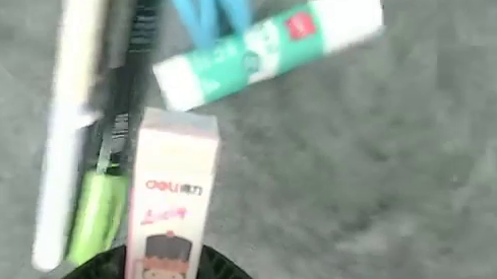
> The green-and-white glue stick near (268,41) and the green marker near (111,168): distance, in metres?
0.074 m.
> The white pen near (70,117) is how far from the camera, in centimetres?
16.8 cm.
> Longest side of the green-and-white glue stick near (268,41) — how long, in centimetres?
8.2 cm.
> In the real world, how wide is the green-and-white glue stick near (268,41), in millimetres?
19 mm.
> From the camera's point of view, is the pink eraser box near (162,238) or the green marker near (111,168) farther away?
The green marker.
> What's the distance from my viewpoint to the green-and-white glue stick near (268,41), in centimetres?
15.8 cm.
